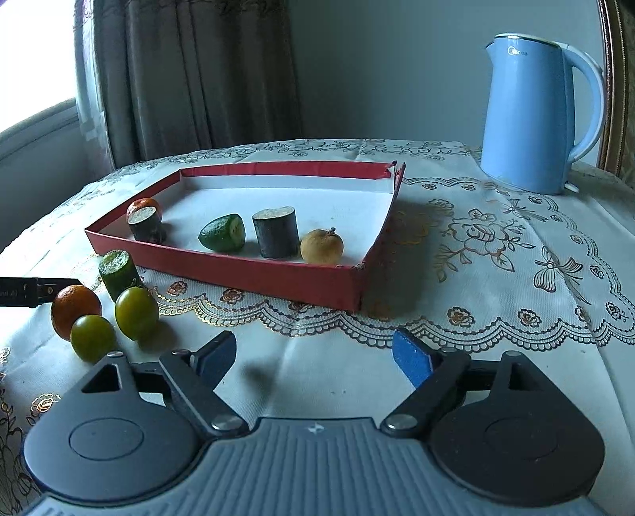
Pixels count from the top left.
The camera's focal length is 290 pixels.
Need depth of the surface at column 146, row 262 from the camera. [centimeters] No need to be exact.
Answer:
The depth of the surface at column 146, row 262 is 23 centimeters.
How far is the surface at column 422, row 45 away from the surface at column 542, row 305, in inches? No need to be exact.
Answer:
From the surface at column 422, row 45 to the surface at column 542, row 305 it is 41 inches.
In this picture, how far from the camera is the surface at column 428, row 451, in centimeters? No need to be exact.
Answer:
The surface at column 428, row 451 lies at roughly 5 centimeters from the camera.
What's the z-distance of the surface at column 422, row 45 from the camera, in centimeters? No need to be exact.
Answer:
The surface at column 422, row 45 has a depth from the camera of 79 centimeters.
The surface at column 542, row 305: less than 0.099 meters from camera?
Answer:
No
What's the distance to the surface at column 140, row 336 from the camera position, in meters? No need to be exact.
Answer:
The depth of the surface at column 140, row 336 is 0.17 meters.
